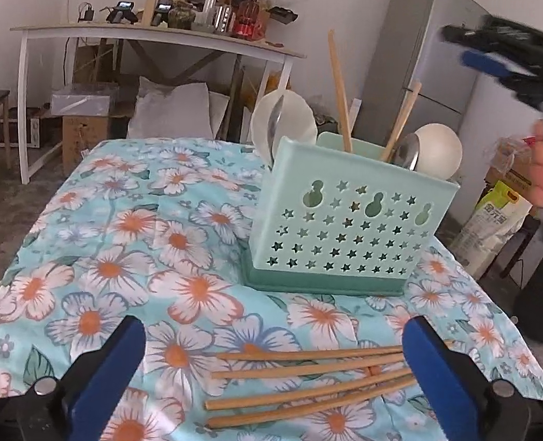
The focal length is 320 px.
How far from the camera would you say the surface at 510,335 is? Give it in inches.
Its depth is about 12.1 in.
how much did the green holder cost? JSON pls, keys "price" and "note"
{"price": null, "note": "can't tell from the photo, no price is visible"}
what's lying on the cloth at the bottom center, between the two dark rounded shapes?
wooden chopsticks or thin sticks
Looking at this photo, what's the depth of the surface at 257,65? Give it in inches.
Depth: 83.7 in.
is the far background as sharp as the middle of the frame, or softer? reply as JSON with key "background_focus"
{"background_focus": "softer"}
